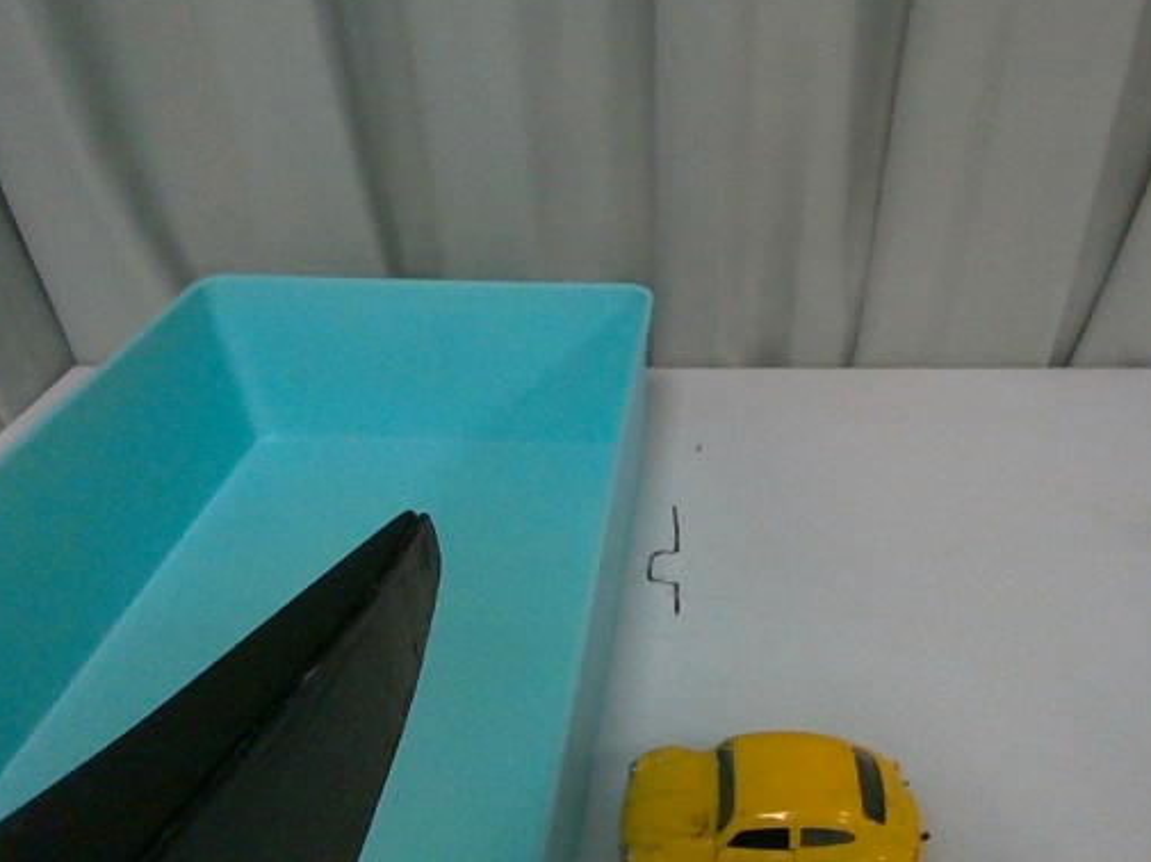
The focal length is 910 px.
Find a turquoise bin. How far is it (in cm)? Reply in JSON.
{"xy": [324, 429], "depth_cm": 52.0}
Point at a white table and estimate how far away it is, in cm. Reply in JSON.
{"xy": [1006, 498], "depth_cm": 49.0}
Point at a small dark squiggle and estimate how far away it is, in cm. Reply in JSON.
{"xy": [671, 562], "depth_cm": 44.5}
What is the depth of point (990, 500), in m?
0.488
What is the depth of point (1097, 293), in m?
0.563
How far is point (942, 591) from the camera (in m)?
0.434
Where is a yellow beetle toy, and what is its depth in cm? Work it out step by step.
Position in the image: (773, 799)
Endpoints: (625, 797), (912, 797)
Apparent size = 912 - 625 = 287 px
Actual size ≈ 10.1 cm
Distance = focal length · actual size / apparent size = 910 · 10.1 / 287 = 32.0 cm
